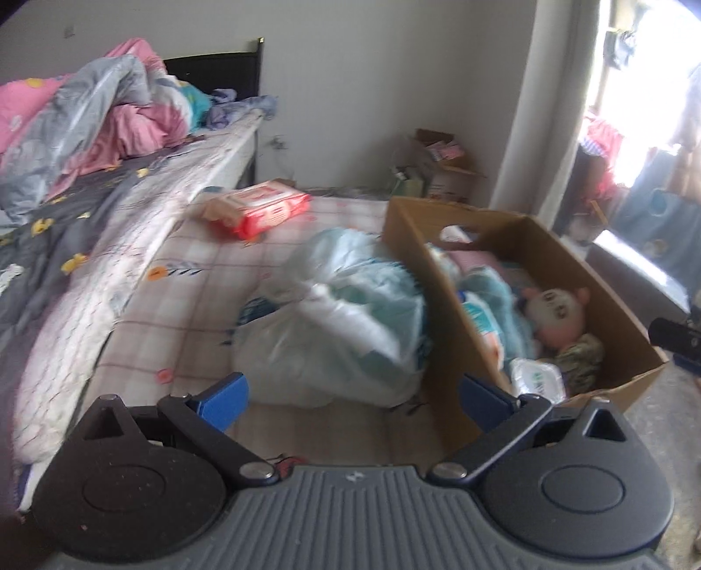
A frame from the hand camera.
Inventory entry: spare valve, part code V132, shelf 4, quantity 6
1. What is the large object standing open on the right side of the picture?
It is a cardboard box.
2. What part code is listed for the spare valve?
The part code for the spare valve is V132.
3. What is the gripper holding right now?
Nothing
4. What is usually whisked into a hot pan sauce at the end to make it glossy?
Cold butter
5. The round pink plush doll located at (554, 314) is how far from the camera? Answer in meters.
0.391
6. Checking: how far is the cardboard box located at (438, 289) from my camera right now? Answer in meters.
0.316
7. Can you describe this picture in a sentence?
A two-fingered gripper faces a bedroom with rumpled bedding, a tied plastic bag and an open cardboard box full of soft things on a checked surface.
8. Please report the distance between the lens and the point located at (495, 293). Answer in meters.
0.411
